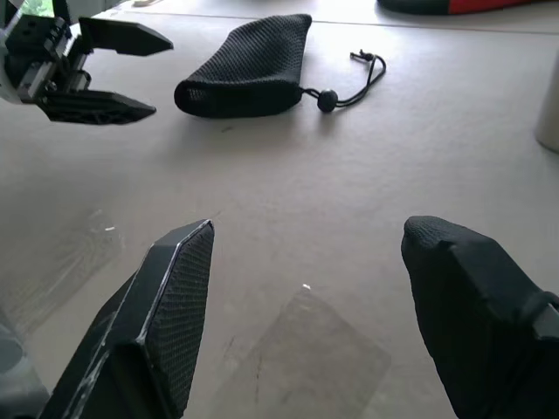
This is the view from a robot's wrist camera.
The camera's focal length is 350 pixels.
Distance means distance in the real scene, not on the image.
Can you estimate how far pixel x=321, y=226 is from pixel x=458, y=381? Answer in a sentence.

distance from pixel x=458, y=381 to pixel x=321, y=226 is roughly 11.9 centimeters

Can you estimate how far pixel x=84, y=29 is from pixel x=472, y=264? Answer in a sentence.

distance from pixel x=472, y=264 to pixel x=84, y=29 is roughly 33.4 centimeters

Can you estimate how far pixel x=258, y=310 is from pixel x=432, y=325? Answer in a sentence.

distance from pixel x=432, y=325 to pixel x=258, y=310 is roughly 9.2 centimeters

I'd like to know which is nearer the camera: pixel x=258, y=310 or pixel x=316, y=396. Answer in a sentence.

Checking pixel x=258, y=310 against pixel x=316, y=396, the one with less depth is pixel x=316, y=396.

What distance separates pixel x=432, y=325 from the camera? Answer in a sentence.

The camera sees pixel x=432, y=325 at a depth of 7.8 centimeters.

